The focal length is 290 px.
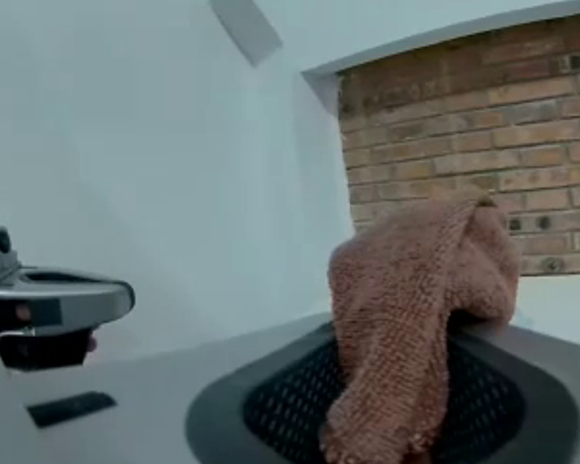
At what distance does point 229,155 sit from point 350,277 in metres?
0.809

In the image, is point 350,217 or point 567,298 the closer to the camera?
point 567,298

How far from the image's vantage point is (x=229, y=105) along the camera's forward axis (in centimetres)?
83.6

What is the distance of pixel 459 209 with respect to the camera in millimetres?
86

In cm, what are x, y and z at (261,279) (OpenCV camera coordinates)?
(-7.8, 12.9, 84.1)

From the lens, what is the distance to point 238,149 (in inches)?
34.03

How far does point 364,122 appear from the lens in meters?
0.860

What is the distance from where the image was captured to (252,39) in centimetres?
80.2

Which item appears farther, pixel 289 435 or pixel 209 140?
pixel 209 140

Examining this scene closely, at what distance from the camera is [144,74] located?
0.674m

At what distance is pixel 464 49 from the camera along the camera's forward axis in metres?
0.597

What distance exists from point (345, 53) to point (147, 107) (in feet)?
1.733

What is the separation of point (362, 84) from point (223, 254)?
65.6cm

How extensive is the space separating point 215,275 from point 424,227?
0.773m

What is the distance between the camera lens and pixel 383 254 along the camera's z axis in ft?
0.290

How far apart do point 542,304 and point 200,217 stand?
0.849 metres

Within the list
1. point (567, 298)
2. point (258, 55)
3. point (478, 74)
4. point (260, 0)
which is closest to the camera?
point (567, 298)

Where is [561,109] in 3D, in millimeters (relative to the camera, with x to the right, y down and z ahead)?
(652, -287, 470)

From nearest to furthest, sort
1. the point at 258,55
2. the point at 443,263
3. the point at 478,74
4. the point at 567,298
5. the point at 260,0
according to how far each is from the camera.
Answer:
the point at 443,263, the point at 567,298, the point at 478,74, the point at 260,0, the point at 258,55

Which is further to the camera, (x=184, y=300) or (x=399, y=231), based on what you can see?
(x=184, y=300)

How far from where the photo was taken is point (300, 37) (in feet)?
2.577

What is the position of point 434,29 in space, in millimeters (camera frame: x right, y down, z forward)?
(318, -481, 532)

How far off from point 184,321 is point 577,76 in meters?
1.167
